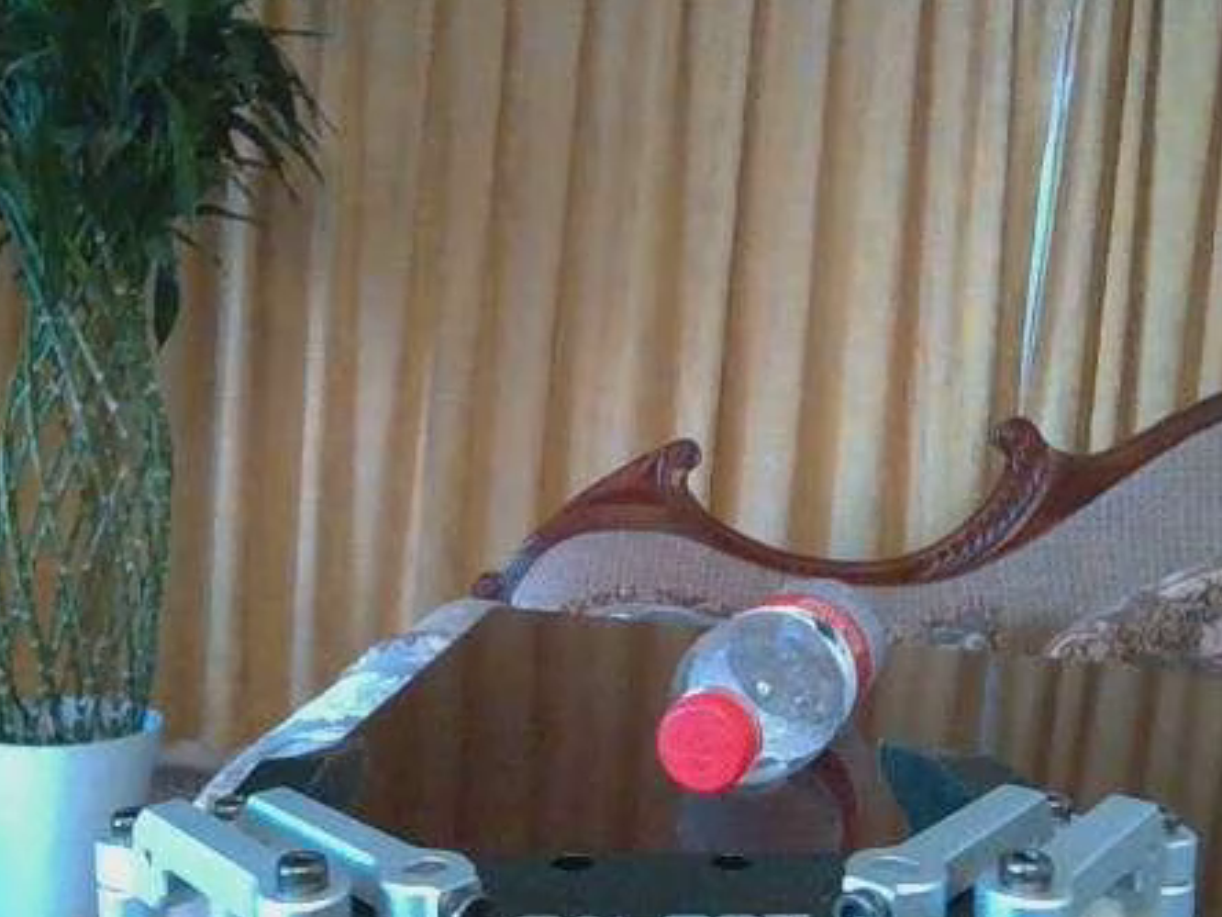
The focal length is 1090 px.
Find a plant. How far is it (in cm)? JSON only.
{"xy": [86, 61], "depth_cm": 167.8}
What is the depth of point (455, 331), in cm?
241.9
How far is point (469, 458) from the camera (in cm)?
245.9
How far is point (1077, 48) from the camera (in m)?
2.22
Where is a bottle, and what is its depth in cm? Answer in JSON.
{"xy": [772, 681], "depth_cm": 42.2}
